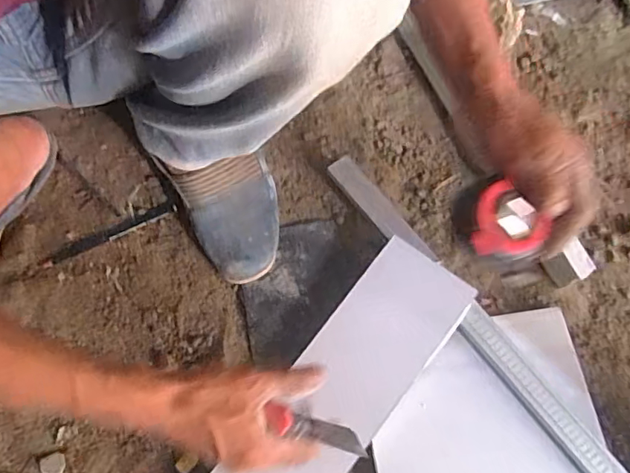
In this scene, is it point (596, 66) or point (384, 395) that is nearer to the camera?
point (384, 395)

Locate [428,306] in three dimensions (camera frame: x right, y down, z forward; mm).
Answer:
(110, 72, 532)

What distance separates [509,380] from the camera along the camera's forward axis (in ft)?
1.705

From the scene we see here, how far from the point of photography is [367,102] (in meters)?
0.651

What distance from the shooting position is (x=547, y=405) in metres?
0.511

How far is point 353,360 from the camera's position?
52.0 centimetres

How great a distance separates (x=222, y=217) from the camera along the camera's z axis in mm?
547

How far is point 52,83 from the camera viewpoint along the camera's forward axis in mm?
435

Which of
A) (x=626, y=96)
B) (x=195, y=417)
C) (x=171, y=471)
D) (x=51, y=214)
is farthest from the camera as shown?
(x=626, y=96)

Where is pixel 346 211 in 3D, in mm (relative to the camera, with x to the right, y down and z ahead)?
(32, -27, 596)

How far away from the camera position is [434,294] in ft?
1.754

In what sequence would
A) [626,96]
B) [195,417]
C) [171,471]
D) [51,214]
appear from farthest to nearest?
[626,96], [51,214], [171,471], [195,417]

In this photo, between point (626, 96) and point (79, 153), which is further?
point (626, 96)

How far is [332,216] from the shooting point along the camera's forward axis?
1.947ft

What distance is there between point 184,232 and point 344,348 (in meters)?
0.221

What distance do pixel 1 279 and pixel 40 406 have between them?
11.68 inches

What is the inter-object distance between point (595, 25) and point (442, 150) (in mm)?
268

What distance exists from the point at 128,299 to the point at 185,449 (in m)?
0.171

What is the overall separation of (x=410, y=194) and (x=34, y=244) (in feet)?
1.404

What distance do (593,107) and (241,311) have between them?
18.94 inches

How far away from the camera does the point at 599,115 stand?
66.2 cm

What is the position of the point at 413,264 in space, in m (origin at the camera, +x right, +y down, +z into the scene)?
(0.097, 0.030, 0.543)
